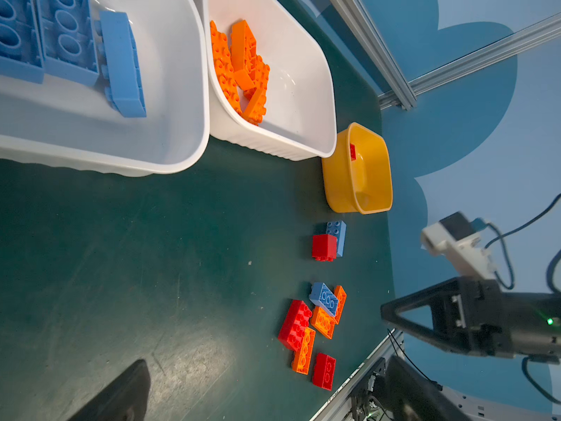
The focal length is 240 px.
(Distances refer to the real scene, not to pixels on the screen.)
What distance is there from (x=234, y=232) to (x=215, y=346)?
12.4cm

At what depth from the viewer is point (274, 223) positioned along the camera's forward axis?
13.79 inches

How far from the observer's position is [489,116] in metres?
0.683

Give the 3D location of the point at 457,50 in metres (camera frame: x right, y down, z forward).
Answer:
(0.475, -0.403, 0.688)

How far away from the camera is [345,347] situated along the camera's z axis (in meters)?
0.482

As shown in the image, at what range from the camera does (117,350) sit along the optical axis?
0.186m

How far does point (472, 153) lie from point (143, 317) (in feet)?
2.825

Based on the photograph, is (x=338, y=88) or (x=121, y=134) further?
(x=338, y=88)

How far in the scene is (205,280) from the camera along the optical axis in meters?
0.256

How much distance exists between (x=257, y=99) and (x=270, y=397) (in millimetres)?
372

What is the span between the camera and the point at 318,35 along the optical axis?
523mm

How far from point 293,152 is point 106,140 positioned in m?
0.224

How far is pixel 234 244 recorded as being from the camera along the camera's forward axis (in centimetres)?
29.1

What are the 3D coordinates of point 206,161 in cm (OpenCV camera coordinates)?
(-8.7, -5.3, 27.3)

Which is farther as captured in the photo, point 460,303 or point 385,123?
point 385,123

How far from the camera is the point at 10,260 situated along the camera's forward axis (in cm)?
14.7

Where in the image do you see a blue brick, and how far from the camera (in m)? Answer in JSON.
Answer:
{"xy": [341, 242], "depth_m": 0.444}
